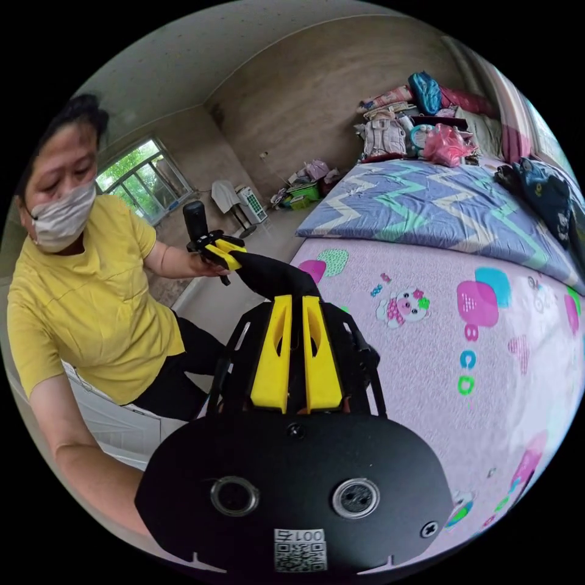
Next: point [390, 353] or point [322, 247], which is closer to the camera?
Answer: point [390, 353]
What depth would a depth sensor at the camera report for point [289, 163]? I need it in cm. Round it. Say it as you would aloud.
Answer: two hundred sixty-two centimetres
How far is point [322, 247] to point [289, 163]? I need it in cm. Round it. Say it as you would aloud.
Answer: three hundred seven centimetres
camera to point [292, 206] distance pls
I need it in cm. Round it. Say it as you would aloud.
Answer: two hundred ninety centimetres
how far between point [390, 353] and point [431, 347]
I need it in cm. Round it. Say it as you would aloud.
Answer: nine centimetres
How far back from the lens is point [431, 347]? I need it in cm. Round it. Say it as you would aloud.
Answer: twenty-eight centimetres
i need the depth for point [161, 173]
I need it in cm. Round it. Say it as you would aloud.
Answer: two hundred seven centimetres
